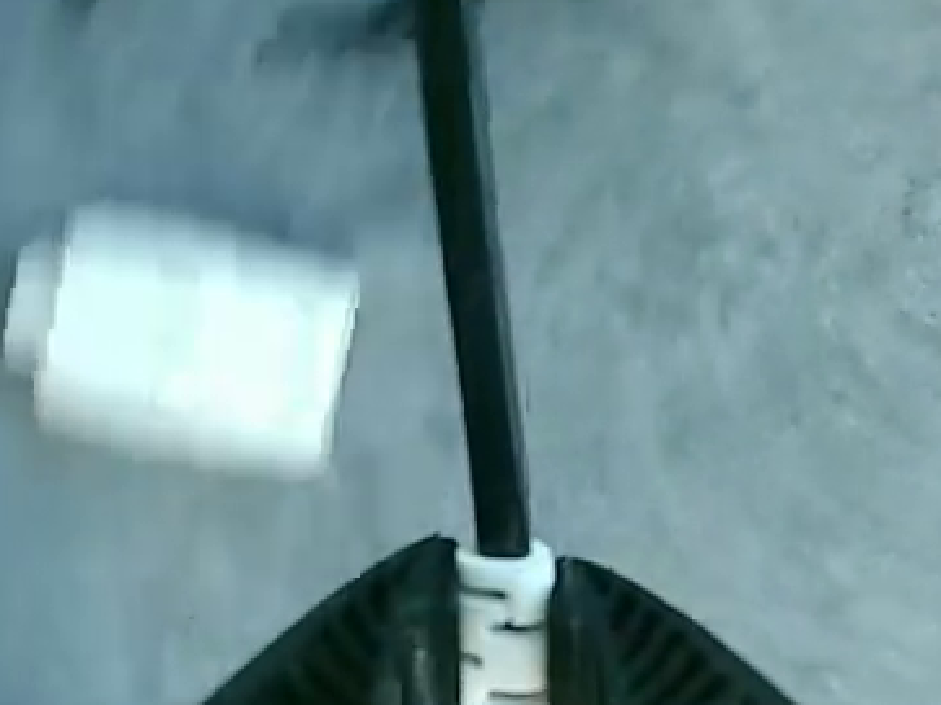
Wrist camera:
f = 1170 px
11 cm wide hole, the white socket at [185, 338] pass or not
Yes.
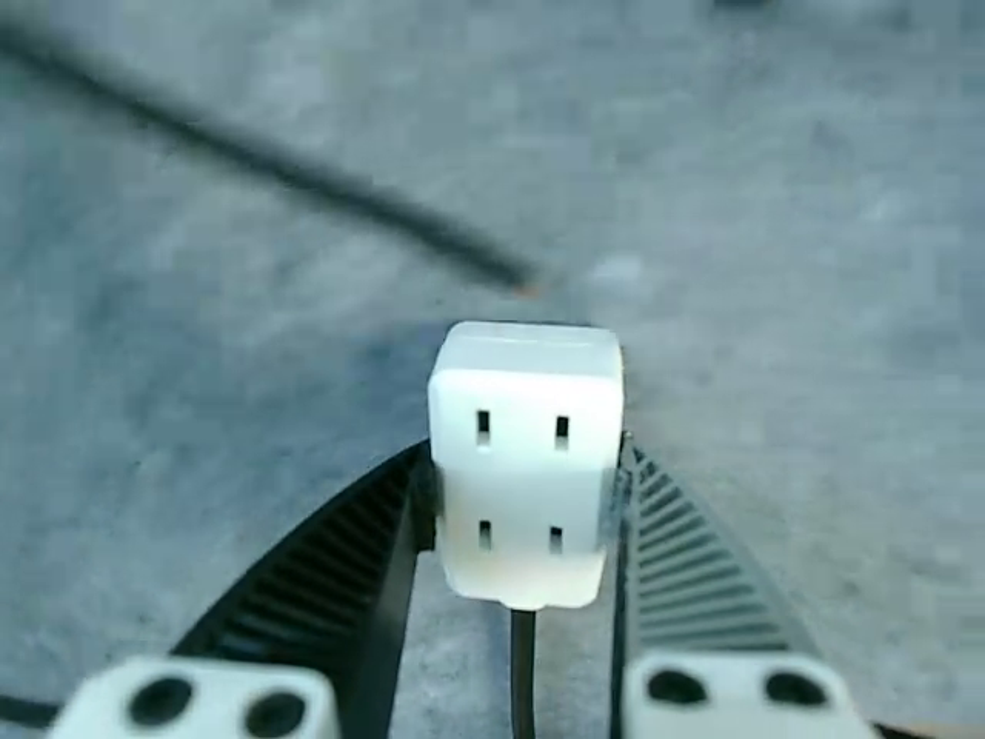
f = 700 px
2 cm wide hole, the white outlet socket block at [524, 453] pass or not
No.
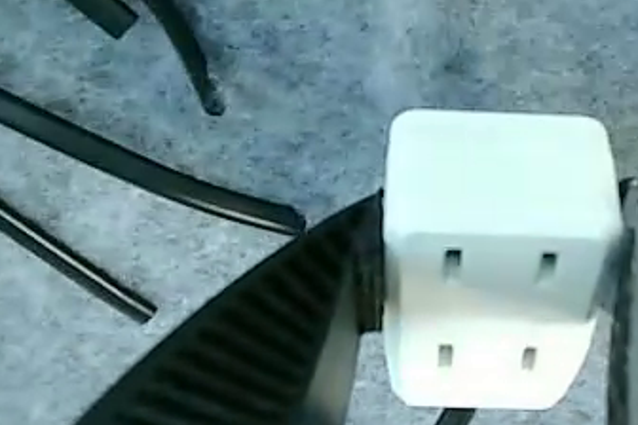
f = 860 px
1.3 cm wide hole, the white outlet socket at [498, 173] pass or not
No.
